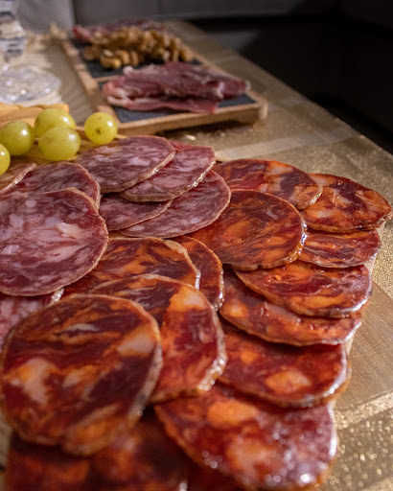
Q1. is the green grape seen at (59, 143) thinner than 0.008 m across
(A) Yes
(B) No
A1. B

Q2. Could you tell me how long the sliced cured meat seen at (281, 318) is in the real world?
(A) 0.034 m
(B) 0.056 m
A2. B

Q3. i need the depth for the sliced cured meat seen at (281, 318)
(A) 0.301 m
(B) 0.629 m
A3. A

